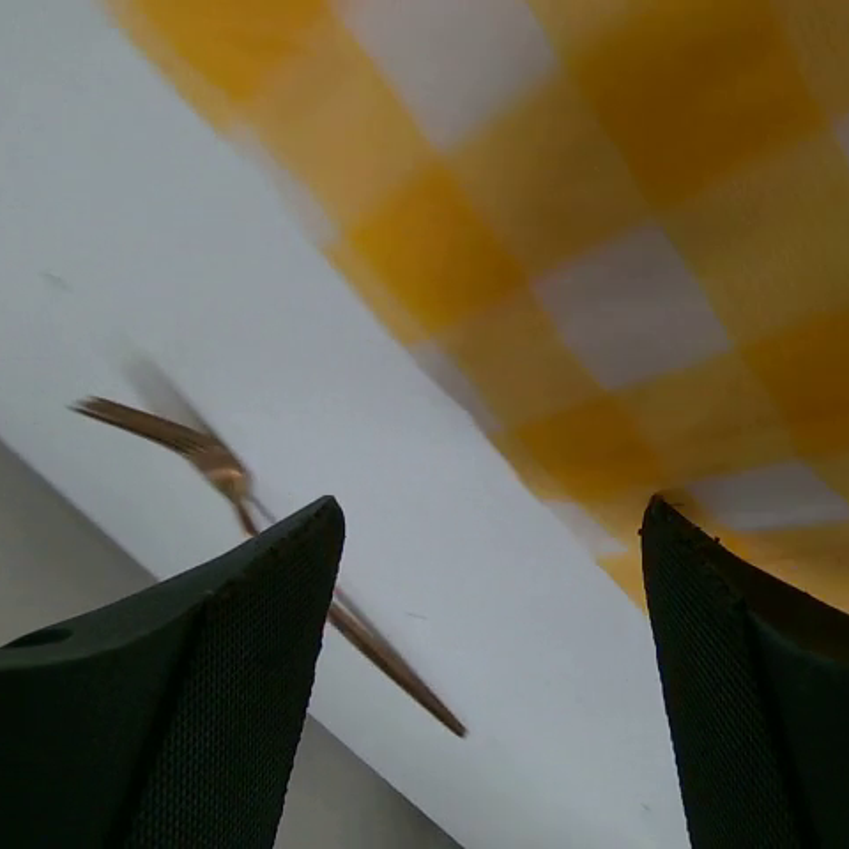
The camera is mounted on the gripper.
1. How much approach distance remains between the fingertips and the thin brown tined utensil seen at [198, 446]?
66 millimeters
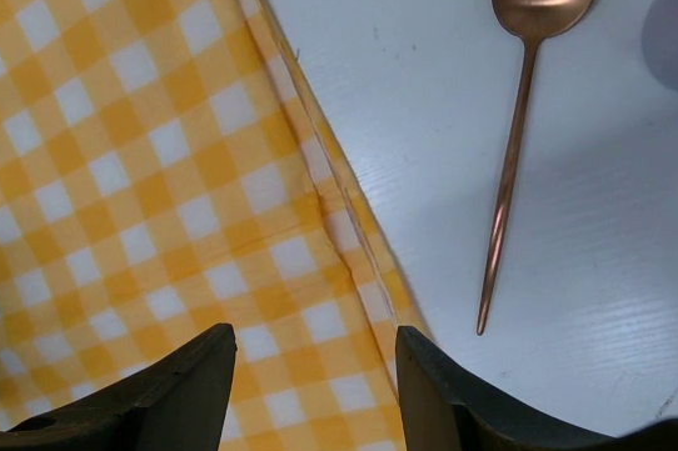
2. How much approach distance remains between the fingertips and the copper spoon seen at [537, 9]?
175 millimeters
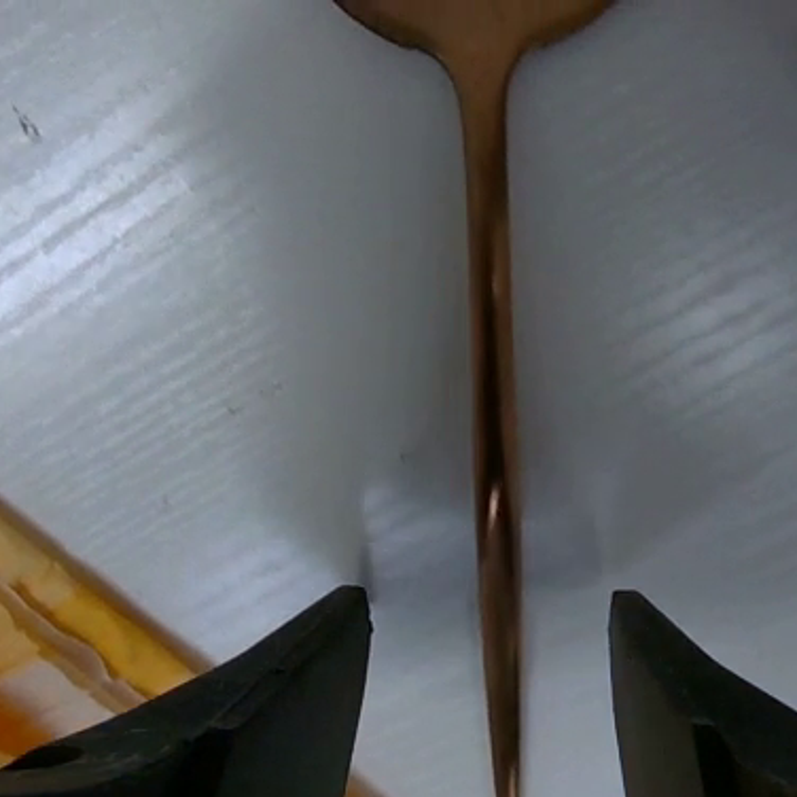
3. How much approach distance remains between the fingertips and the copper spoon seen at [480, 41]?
35 millimeters
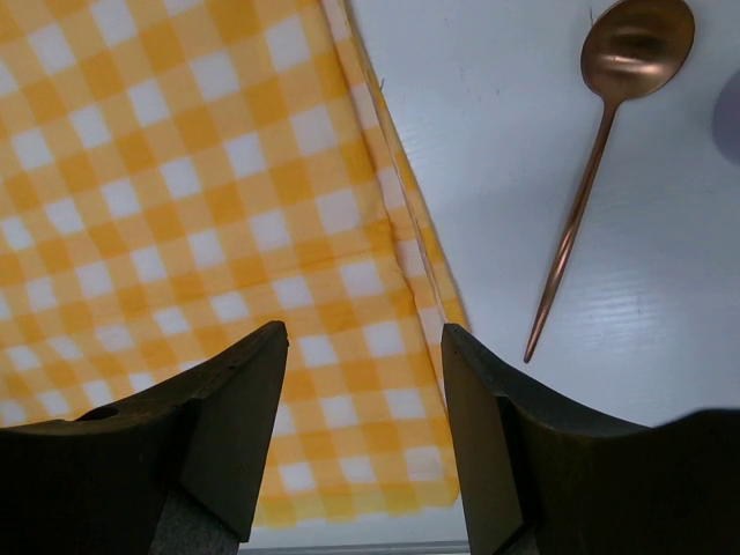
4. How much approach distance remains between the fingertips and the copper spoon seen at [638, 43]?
150 millimeters
